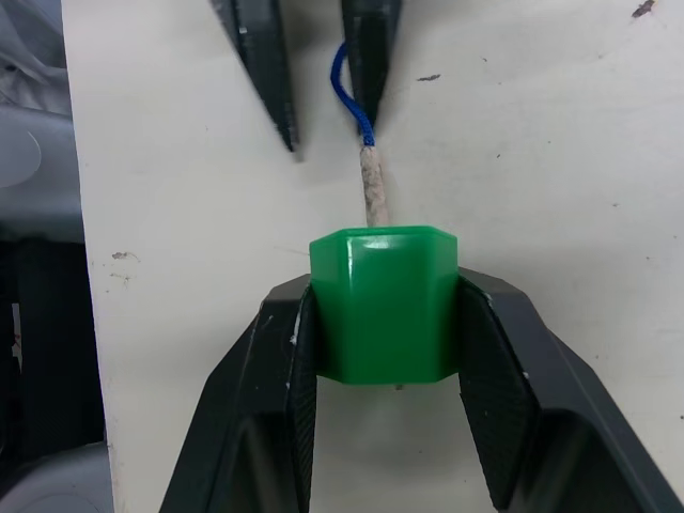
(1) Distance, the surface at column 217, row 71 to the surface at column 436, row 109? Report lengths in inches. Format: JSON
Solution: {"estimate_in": 2.5}
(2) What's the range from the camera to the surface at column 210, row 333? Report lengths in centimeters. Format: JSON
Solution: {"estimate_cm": 10.7}
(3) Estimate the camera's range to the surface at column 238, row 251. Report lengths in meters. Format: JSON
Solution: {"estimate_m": 0.110}
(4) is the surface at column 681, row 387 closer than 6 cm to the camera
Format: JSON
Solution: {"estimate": false}
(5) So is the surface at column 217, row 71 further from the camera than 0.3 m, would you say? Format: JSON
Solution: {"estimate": false}
